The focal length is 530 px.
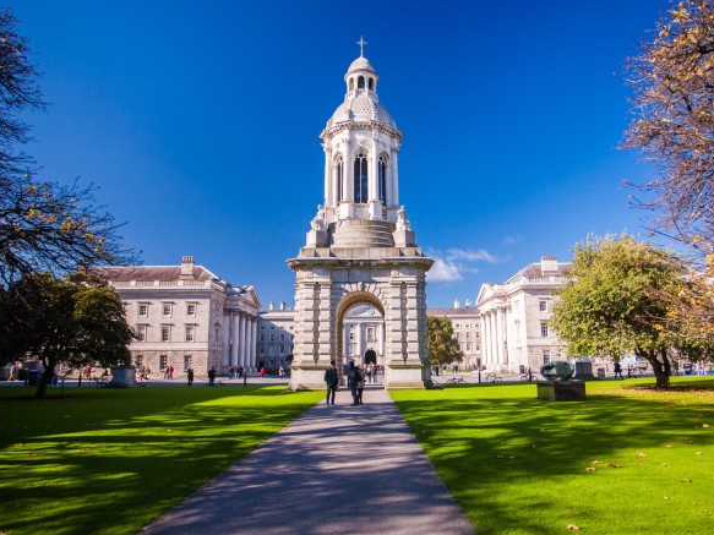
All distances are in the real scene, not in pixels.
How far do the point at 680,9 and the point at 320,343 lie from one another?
26.6m

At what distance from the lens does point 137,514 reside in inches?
259

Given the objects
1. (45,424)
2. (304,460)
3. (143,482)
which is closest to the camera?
(143,482)

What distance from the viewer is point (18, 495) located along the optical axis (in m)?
7.62

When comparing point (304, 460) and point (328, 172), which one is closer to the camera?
point (304, 460)

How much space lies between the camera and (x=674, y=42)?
9.27 metres

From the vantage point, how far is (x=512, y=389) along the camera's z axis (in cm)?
3110

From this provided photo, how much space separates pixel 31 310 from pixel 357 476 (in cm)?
945

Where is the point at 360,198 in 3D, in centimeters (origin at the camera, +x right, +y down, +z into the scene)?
(33, -504, 3931)

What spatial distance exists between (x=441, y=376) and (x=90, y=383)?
42193 millimetres

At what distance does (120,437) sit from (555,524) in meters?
10.9

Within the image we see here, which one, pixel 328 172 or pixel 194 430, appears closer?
pixel 194 430

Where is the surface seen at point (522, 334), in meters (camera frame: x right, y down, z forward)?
(23.90, 9.71, 75.40)

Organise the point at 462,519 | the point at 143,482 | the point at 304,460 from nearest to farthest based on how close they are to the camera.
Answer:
the point at 462,519 → the point at 143,482 → the point at 304,460

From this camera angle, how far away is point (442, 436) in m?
12.2

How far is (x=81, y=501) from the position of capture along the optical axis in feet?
23.7

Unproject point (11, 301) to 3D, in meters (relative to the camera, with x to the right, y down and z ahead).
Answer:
(-8.40, 0.84, 13.78)

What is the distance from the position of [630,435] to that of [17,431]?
50.2ft

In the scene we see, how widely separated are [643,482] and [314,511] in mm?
4629

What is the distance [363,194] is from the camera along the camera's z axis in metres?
39.4

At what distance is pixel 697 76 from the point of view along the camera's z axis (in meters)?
9.35

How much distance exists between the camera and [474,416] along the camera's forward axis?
16.1 meters

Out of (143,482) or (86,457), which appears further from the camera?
(86,457)
